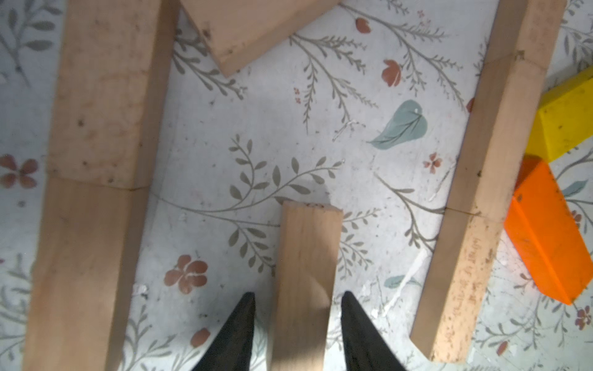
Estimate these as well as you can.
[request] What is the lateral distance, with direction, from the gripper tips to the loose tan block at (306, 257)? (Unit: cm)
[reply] right: 0.4 centimetres
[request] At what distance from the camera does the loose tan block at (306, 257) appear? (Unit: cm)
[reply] 8.0 centimetres
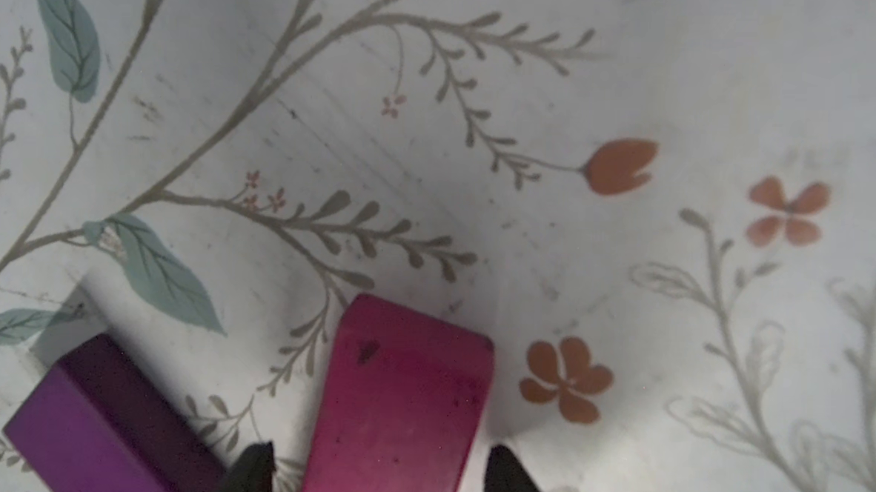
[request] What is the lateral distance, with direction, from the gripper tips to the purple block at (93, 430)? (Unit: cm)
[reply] left: 6.4 centimetres
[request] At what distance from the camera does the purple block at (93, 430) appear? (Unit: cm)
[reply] 11.0 centimetres
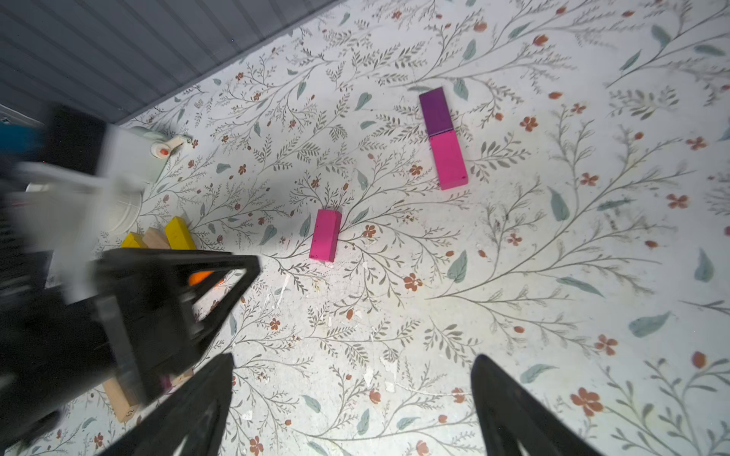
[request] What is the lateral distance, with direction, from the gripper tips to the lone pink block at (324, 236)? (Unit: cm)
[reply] left: 3.9 centimetres
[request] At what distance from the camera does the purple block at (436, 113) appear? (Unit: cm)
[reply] 31.2 centimetres
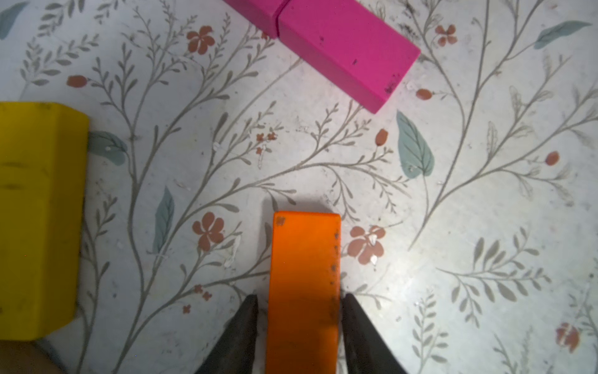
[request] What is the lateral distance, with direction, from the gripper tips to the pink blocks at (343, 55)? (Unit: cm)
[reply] right: 1.9 centimetres
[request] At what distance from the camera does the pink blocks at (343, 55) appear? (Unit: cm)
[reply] 9.0 centimetres
